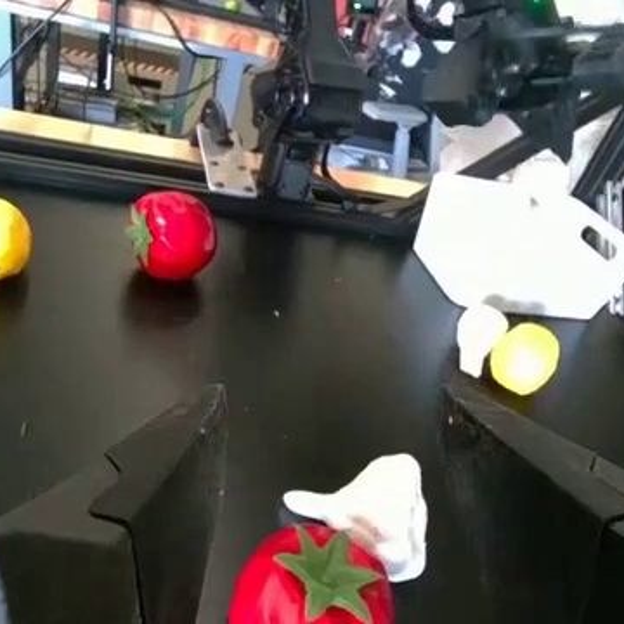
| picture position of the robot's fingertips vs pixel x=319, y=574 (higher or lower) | Higher |
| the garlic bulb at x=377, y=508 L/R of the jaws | Right |
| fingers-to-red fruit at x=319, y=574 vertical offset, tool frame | 0.10 m down |
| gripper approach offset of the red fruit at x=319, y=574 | 0.06 m |
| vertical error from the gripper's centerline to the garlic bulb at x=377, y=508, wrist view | 0.12 m down |
